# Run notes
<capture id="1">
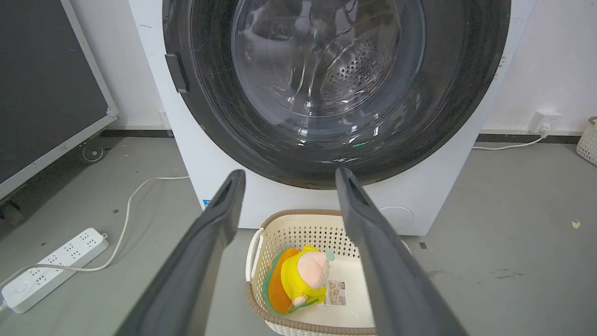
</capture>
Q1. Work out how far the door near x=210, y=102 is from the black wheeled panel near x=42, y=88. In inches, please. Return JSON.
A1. {"estimate_in": 31.9}

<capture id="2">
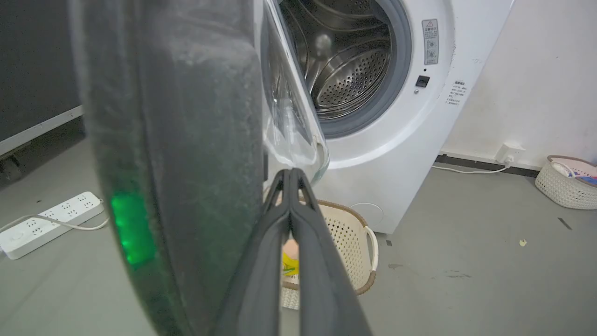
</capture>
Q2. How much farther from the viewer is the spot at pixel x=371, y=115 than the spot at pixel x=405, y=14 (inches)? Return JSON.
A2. {"estimate_in": 4.4}

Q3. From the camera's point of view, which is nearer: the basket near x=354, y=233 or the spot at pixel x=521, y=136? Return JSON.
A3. {"estimate": "basket near x=354, y=233"}

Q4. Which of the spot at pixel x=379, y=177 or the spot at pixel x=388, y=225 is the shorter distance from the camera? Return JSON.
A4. {"estimate": "spot at pixel x=379, y=177"}

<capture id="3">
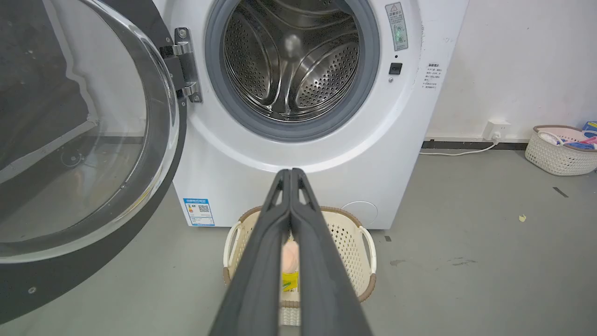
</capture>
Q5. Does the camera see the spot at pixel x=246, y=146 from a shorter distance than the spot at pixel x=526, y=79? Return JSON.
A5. {"estimate": true}

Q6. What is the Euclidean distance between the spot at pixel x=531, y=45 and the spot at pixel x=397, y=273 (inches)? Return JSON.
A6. {"estimate_in": 42.3}

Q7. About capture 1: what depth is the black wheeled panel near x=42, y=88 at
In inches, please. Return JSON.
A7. {"estimate_in": 29.1}

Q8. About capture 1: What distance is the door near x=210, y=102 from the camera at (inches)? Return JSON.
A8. {"estimate_in": 15.5}

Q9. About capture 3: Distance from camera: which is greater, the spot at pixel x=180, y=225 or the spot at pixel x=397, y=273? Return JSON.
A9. {"estimate": "spot at pixel x=180, y=225"}

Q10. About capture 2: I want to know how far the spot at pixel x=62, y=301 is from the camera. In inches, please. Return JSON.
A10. {"estimate_in": 19.0}

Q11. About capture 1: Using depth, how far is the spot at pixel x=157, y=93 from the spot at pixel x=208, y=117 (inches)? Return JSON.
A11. {"estimate_in": 32.0}

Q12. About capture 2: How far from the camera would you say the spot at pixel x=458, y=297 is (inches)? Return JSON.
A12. {"estimate_in": 22.9}

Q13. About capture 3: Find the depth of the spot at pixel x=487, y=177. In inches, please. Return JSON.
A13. {"estimate_in": 37.0}

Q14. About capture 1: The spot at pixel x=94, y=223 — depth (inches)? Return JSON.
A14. {"estimate_in": 28.7}

